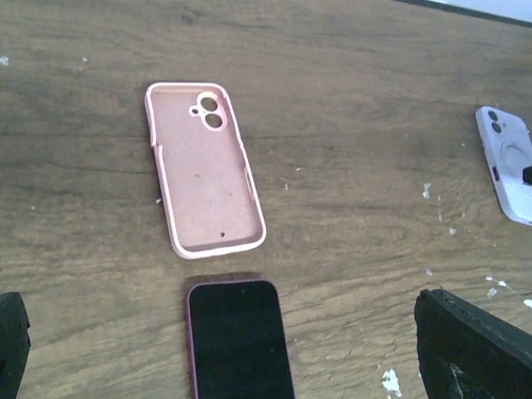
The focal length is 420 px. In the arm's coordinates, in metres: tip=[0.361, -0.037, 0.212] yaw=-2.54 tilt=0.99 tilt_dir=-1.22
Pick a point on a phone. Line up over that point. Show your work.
Phone: pixel (242, 376)
Spot straight below the gripper: (111, 367)
Offset right in the picture ≈ 0.086 m
Offset up in the picture ≈ -0.005 m
Picture right, in the arm's axes = (cos(yaw), sin(yaw)) = (cos(-2.54), sin(-2.54)) = (-0.824, -0.566)
Picture up, in the arm's axes = (-sin(yaw), cos(yaw)) = (0.566, -0.824)
Move = offset right · picture right + offset up · picture up = 0.086 · (-0.824, -0.566) + (-0.005) · (0.566, -0.824) = (-0.074, -0.045) m
Goal = tip + move = (0.361, -0.037) + (-0.074, -0.045) = (0.287, -0.082) m
Length of the move = √((-0.074)² + (-0.045)²) = 0.087 m
Lined up before moving (within 0.02 m)? 0.087 ≥ 0.02, so no
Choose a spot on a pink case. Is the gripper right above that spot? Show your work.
Pink case: pixel (209, 196)
Spot straight below the gripper: (111, 367)
Offset right in the picture ≈ 0.062 m
Offset up in the picture ≈ 0.125 m
Picture right, in the arm's axes = (cos(yaw), sin(yaw)) = (cos(-2.54), sin(-2.54)) = (-0.824, -0.566)
Picture up, in the arm's axes = (-sin(yaw), cos(yaw)) = (0.566, -0.824)
Move = offset right · picture right + offset up · picture up = 0.062 · (-0.824, -0.566) + 0.125 · (0.566, -0.824) = (0.020, -0.138) m
Goal = tip + move = (0.361, -0.037) + (0.020, -0.138) = (0.381, -0.175) m
Length of the move = √(0.020² + (-0.138)²) = 0.139 m
Lined up (within 0.02 m)? 0.139 ≥ 0.02, so no
